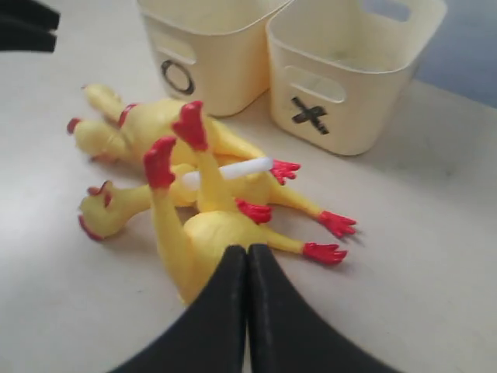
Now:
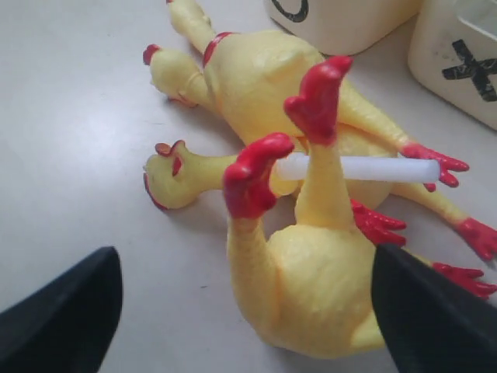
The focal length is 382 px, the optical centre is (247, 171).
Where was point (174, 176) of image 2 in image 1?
[105, 207]
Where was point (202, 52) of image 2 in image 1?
[116, 119]
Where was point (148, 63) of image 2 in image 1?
[72, 131]
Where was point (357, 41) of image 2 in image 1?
[234, 103]
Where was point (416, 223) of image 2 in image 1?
[292, 221]
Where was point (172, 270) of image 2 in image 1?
[110, 286]
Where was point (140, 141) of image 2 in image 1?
[71, 194]
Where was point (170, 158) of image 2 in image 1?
[101, 196]
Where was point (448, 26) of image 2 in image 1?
[287, 88]
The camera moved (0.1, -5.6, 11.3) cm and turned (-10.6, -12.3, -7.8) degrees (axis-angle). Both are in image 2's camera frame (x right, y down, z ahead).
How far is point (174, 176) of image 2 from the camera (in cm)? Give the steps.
In image 1: (105, 207)
Lens distortion: small
Corrected for the turn = (105, 207) rotated by (10.6, 12.3, 7.8) degrees = (194, 123)
Disparity in y = 123 - 176 = -53 px
Pixels from centre = 123 - 171 = -48 px
Depth = (focal length * move down - pixels from centre * move ahead) / disparity = (382 * (-5.6) - (-48) * 11.3) / (-53) = (-2139.2 - (-542.4)) / (-53) = -1596.8 / (-53) = 30.1 cm
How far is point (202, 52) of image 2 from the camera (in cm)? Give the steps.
In image 1: (116, 119)
Lens distortion: small
Corrected for the turn = (116, 119) rotated by (10.6, 12.3, 7.8) degrees = (212, 36)
Disparity in y = 36 - 52 = -16 px
Pixels from centre = 36 - 171 = -135 px
Depth = (focal length * move down - pixels from centre * move ahead) / disparity = (382 * (-5.6) - (-135) * 11.3) / (-16) = (-2139.2 - (-1525.5)) / (-16) = -613.7 / (-16) = 38.4 cm
